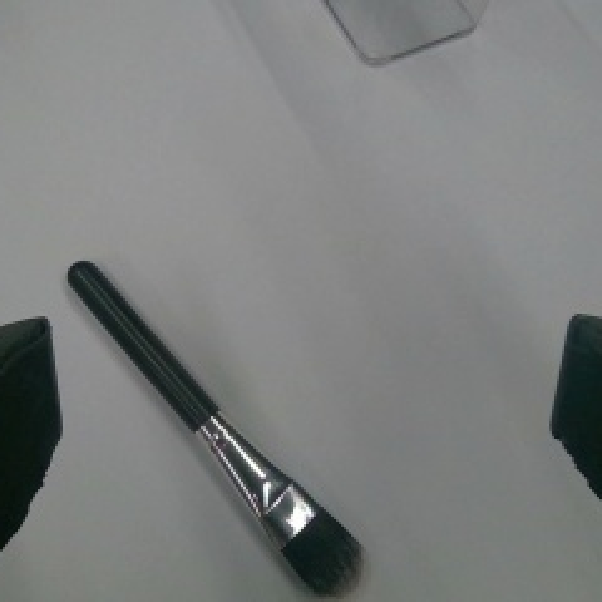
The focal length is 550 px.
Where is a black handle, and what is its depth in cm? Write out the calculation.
Location: (156, 364)
Edges: (76, 266), (205, 419)
Size in the image = √((205 − 76)² + (419 − 266)²) = 200 px
Real size ≈ 7.2 cm
Depth = focal length × real size ÷ size in the image = 550 × 7.2 ÷ 200 = 19.8 cm
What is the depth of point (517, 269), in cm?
21.2
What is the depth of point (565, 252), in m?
0.215
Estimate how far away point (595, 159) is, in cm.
22.8
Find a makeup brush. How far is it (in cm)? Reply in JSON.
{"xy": [319, 550], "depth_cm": 17.2}
